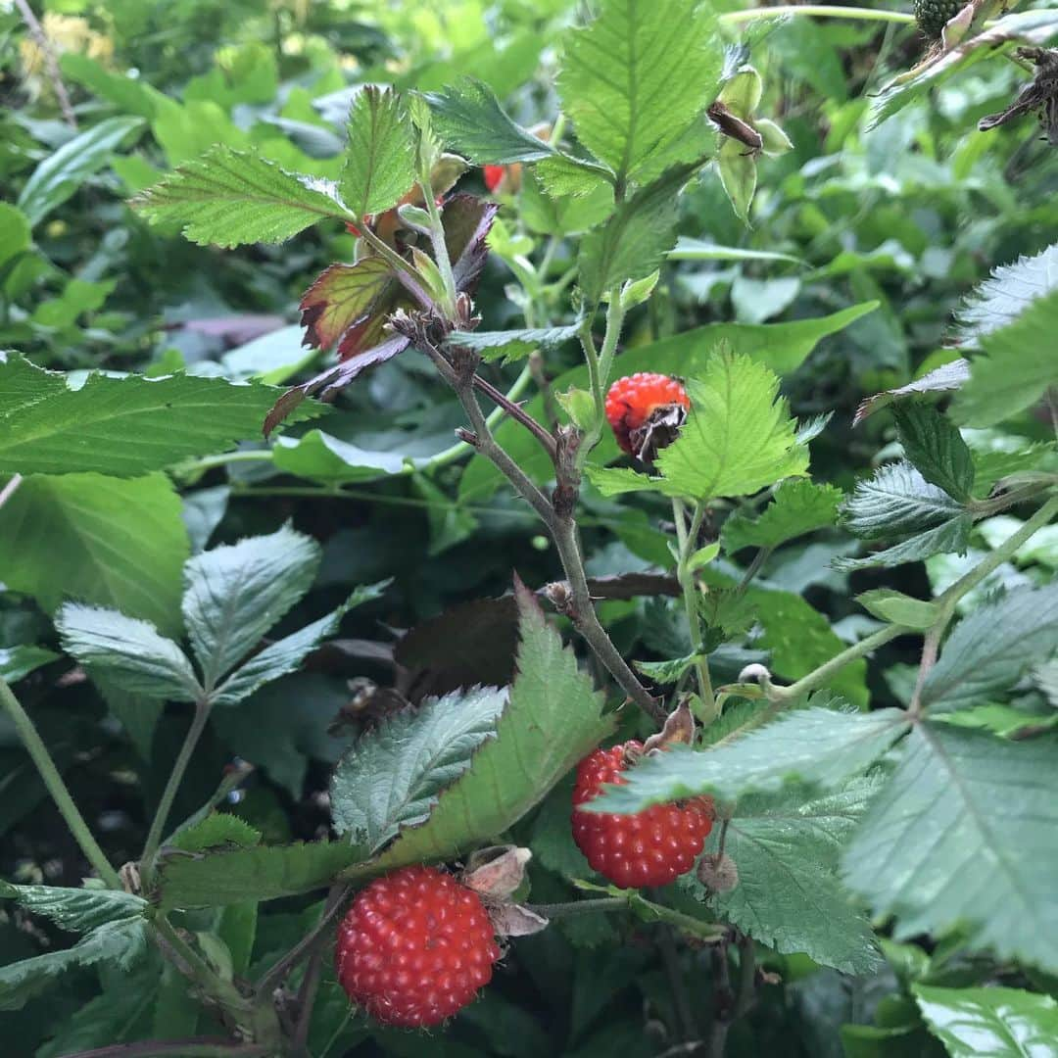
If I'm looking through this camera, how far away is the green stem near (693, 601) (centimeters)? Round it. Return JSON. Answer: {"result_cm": 16}
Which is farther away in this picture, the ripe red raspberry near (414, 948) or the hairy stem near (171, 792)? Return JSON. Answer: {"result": "hairy stem"}
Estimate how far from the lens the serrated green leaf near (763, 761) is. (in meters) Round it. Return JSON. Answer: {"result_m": 0.13}
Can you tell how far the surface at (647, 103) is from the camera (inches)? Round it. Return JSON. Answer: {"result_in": 6}
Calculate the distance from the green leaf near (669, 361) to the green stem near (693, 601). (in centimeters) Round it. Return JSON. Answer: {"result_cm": 7}
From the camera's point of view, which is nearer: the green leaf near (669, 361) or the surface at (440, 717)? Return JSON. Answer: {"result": "surface at (440, 717)"}
